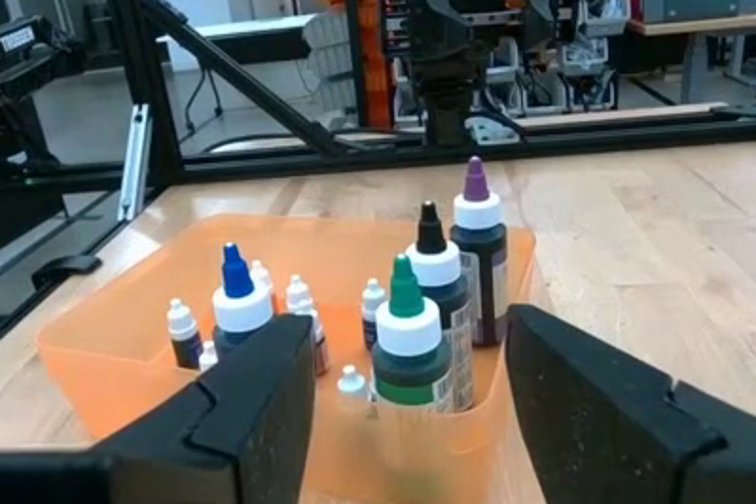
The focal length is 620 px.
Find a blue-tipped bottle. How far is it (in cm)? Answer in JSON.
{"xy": [243, 307], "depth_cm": 29.7}
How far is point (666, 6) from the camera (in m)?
1.852
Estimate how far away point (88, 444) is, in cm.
35.2
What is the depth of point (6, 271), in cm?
260.8
